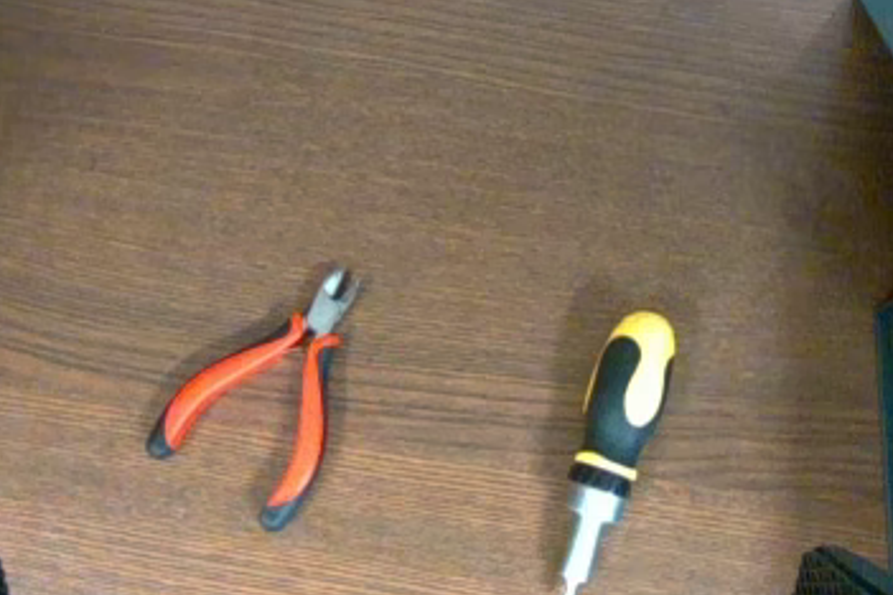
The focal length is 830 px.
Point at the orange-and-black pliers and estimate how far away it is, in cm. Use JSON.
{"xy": [311, 326], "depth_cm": 34.7}
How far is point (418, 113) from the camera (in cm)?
38.7
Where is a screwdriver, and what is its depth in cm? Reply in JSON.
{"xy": [627, 387], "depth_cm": 32.1}
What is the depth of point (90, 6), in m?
0.402
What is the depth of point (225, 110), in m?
0.386
